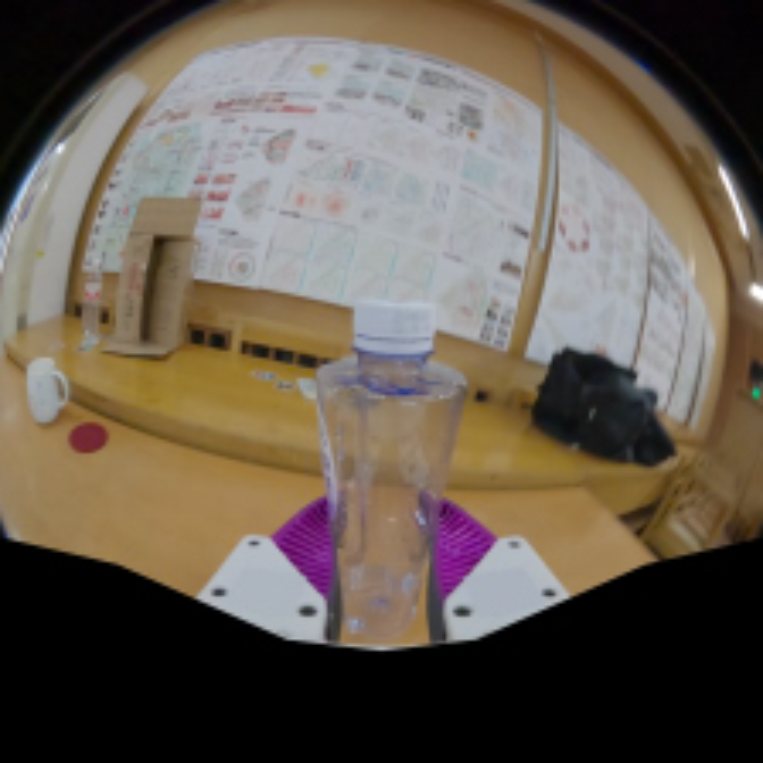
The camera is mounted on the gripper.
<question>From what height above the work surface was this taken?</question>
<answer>11.1 inches</answer>
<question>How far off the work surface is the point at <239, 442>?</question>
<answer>1.3 inches</answer>
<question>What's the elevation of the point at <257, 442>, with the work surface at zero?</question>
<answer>1.5 inches</answer>
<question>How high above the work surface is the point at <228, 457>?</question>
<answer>0.0 inches</answer>
